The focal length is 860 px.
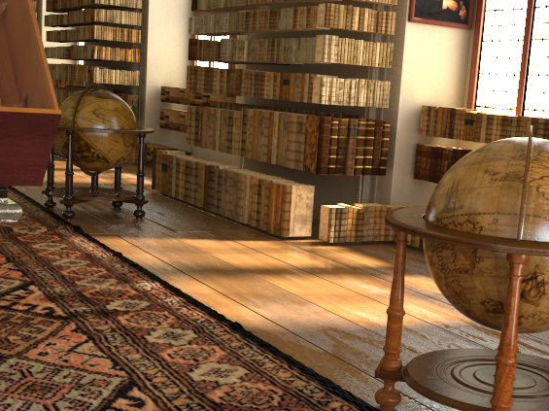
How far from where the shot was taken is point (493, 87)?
30.3 ft

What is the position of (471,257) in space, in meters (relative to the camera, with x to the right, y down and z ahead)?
(0.84, 0.22, 3.63)

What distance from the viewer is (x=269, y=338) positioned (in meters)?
5.32

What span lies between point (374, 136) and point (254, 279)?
2.77 meters

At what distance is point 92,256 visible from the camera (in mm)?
7385

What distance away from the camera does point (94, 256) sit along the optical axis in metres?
7.34

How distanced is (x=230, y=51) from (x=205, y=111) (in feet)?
3.43

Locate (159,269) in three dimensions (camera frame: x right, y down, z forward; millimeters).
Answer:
(-939, 530, 7138)

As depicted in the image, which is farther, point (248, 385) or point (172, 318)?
point (172, 318)

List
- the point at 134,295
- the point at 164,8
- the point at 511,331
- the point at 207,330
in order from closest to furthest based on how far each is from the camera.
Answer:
the point at 511,331, the point at 207,330, the point at 134,295, the point at 164,8

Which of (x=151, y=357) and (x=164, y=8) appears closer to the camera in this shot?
(x=151, y=357)

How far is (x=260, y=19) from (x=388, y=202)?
8.45 ft

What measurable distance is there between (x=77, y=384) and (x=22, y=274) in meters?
2.49

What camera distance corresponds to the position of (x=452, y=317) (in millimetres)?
6113

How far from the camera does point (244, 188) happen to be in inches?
379

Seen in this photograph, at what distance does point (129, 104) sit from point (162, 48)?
1.21 metres

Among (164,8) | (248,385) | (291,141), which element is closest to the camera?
(248,385)

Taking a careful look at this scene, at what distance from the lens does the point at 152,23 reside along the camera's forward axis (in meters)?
16.0

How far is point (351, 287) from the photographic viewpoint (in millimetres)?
6902

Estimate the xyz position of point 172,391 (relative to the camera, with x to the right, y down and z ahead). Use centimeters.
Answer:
(-50, 92, 424)

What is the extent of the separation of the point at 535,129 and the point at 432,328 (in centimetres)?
287

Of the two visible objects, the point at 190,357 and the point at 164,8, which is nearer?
the point at 190,357

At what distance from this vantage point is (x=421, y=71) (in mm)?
9318
